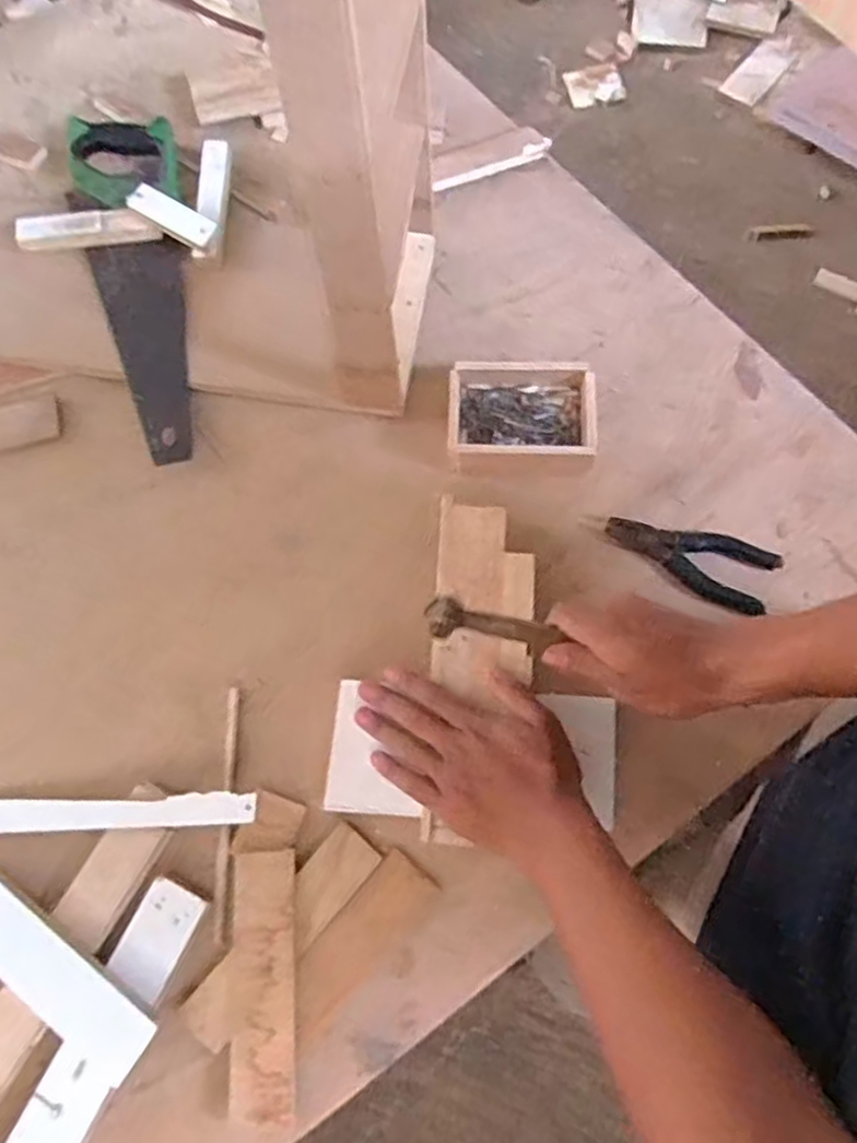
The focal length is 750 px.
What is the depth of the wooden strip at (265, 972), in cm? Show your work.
Opposite edges: (262, 852), (262, 1129)
Real size ≈ 20.2 cm
Apparent size = 1129 - 852 = 277 px
Distance = focal length · real size / apparent size = 750 · 20.2 / 277 = 54.7 cm
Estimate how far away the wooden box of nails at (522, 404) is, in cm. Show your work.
Opposite edges: (447, 408), (597, 410)
Real size ≈ 13.8 cm
Apparent size = √((597 - 447)² + (410 - 408)²) = 150 px
Distance = focal length · real size / apparent size = 750 · 13.8 / 150 = 69.0 cm
